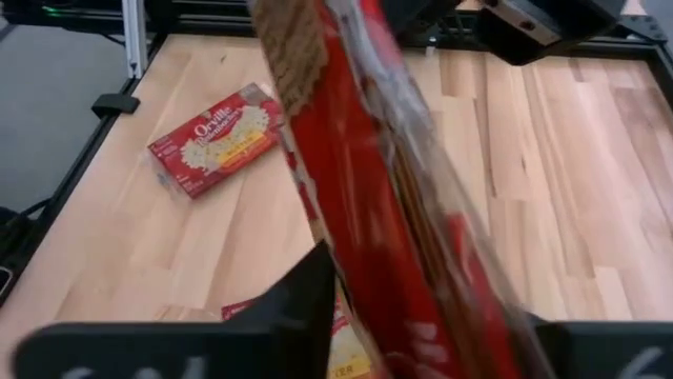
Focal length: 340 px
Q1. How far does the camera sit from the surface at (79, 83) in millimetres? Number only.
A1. 480

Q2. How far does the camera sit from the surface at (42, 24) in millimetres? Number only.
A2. 557

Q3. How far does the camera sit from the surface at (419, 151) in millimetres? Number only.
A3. 61

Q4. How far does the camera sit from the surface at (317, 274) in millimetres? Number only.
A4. 76

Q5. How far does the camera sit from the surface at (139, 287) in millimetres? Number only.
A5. 322

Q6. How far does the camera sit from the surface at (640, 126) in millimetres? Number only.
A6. 423

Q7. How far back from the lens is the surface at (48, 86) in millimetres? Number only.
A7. 478

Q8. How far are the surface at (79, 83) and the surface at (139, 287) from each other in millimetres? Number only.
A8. 343

